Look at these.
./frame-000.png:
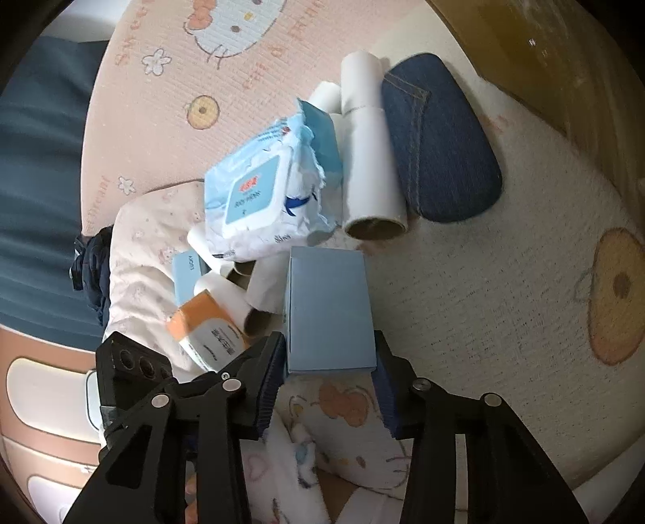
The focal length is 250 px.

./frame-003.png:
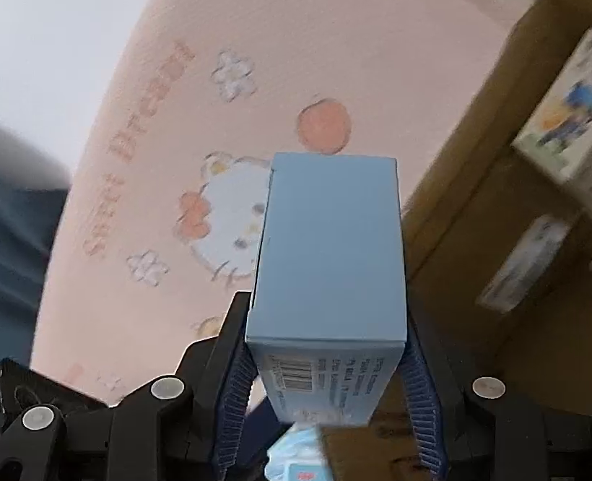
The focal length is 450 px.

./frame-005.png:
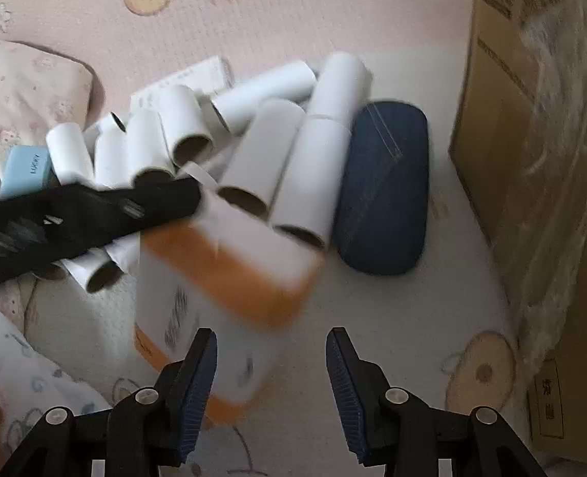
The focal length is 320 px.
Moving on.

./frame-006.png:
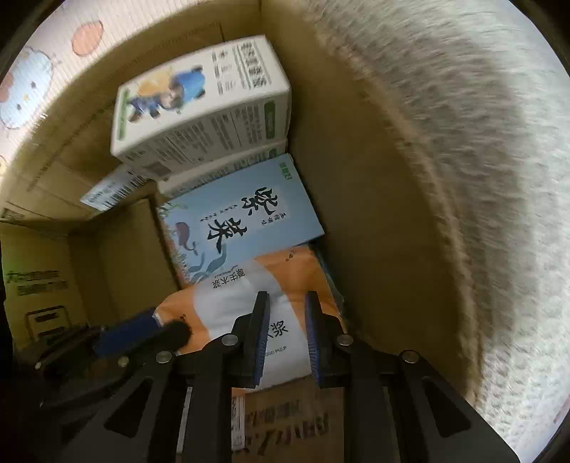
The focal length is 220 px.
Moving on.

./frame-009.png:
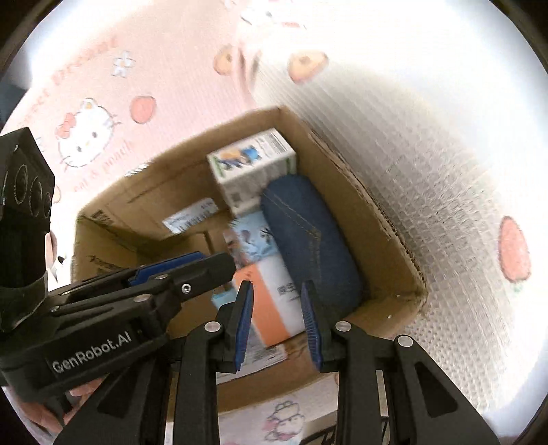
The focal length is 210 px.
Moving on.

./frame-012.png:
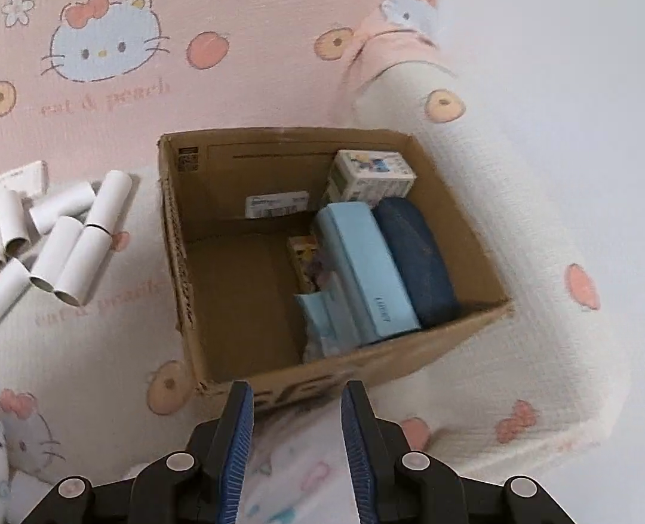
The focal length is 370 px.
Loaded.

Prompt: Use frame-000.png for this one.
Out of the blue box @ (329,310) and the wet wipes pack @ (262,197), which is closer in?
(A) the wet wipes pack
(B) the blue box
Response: B

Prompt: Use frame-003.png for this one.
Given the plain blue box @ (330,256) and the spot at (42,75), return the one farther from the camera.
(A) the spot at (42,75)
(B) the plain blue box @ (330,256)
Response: A

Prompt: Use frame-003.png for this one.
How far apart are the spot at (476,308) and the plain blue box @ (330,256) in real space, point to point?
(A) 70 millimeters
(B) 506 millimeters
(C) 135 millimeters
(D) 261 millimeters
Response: D

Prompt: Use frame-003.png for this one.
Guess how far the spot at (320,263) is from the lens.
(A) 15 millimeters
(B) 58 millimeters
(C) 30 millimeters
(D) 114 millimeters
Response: D

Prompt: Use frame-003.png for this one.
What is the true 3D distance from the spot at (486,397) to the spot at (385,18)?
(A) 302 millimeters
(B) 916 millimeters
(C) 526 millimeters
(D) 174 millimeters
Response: C

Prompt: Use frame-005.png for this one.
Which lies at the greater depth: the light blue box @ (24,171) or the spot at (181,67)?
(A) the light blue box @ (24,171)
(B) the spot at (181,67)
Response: B

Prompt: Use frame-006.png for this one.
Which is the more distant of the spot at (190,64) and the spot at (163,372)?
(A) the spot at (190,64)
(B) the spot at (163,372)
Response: A

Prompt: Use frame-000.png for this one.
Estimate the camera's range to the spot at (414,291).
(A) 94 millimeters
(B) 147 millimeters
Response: B

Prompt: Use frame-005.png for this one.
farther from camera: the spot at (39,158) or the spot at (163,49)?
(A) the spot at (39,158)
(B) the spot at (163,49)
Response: B

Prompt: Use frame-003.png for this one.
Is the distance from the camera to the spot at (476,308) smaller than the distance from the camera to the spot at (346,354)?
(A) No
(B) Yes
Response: A

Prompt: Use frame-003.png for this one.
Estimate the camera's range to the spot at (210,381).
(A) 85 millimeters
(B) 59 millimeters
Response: A

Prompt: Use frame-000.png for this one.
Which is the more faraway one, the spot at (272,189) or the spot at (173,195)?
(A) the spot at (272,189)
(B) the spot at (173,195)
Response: B

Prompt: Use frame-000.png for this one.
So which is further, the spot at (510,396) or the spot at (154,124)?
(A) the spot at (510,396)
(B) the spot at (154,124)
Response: B

